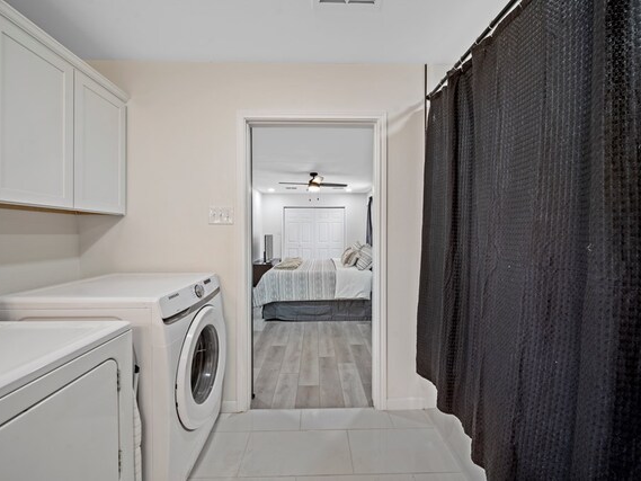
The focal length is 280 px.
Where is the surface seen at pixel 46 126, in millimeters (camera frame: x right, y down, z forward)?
(-1229, -511, 1247)

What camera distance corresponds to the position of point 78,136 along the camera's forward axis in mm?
1411

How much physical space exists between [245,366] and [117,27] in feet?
6.89

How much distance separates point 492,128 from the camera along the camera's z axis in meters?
1.08

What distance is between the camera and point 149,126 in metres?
1.81

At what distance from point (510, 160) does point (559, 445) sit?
32.5 inches

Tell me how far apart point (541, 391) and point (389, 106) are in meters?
1.69

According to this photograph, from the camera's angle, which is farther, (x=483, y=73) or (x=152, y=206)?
(x=152, y=206)

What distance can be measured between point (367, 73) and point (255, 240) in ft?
18.5

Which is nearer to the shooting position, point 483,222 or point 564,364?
point 564,364

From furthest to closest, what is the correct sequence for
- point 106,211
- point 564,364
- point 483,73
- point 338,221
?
1. point 338,221
2. point 106,211
3. point 483,73
4. point 564,364

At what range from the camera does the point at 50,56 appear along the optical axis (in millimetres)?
1250

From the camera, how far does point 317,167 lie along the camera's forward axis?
468 cm

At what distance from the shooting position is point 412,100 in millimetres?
1868

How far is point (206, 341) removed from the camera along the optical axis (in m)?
1.64

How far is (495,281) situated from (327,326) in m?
2.82

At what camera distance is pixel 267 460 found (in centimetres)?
147

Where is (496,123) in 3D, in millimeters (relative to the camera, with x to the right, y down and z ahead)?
(638, -426, 1034)

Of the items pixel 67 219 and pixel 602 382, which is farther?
pixel 67 219

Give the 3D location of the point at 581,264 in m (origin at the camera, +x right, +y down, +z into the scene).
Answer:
(0.64, 0.06, 0.71)

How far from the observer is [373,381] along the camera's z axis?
1.94 meters

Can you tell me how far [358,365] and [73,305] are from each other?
2.11 m

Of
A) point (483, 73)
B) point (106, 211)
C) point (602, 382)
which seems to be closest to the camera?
point (602, 382)
